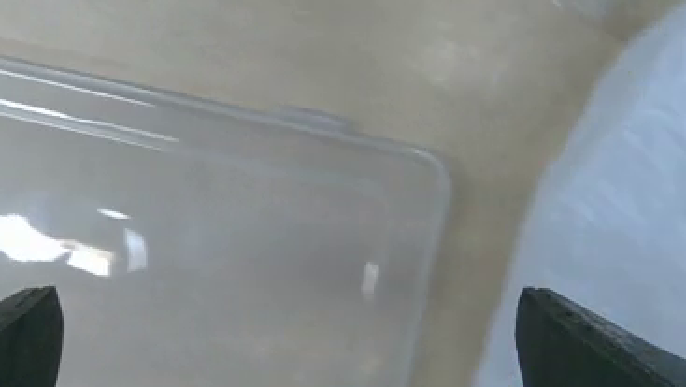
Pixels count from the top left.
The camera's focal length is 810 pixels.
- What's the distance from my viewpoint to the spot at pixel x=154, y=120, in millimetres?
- The camera is 238 mm from the spot at pixel x=154, y=120.
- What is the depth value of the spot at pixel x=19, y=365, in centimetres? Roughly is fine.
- Close to 12 cm.
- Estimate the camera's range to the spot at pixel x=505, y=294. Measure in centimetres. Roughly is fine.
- About 24 cm from the camera.
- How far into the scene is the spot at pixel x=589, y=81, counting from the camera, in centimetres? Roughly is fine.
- About 23 cm from the camera.
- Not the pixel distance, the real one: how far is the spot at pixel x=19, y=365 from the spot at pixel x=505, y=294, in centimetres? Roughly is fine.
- Straight line: 16 cm.
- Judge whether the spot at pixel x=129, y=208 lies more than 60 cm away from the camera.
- no
